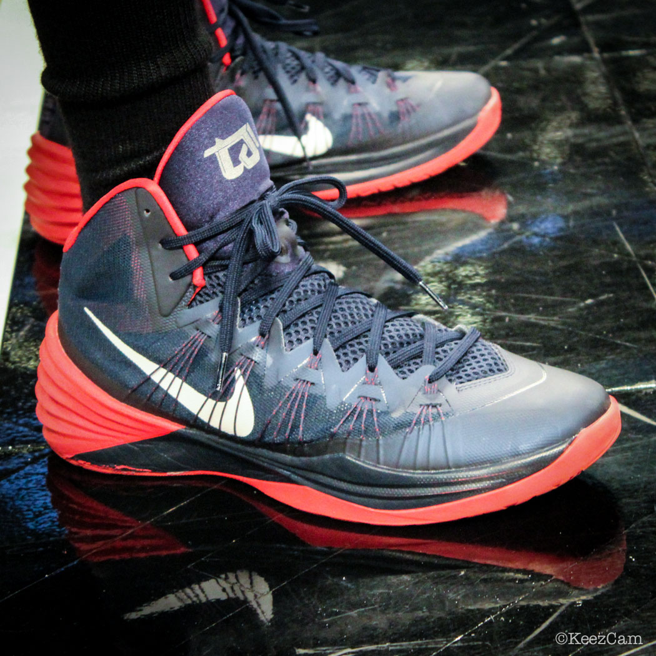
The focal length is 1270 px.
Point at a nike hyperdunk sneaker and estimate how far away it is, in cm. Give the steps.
Pixel: (285, 355)
Edges: (64, 264), (576, 473)
Span in the image = √((576 - 64)² + (473 - 264)²) = 553 px
Real span ≈ 29.9 cm
Depth = focal length · real span / span in the image = 1270 · 29.9 / 553 = 68.7 cm
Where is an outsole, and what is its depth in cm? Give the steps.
Pixel: (123, 423)
Edges: (37, 411), (588, 467)
Span in the image = √((588 - 37)² + (467 - 411)²) = 554 px
Real span ≈ 31.1 cm
Depth = focal length · real span / span in the image = 1270 · 31.1 / 554 = 71.3 cm
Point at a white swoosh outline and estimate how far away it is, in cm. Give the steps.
Pixel: (187, 395)
Edges: (84, 310), (252, 427)
Span in the image = √((252 - 84)² + (427 - 310)²) = 205 px
Real span ≈ 11.3 cm
Depth = focal length · real span / span in the image = 1270 · 11.3 / 205 = 70.0 cm
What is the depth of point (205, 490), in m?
0.72
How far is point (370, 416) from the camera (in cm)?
68.0
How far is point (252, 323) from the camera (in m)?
0.69
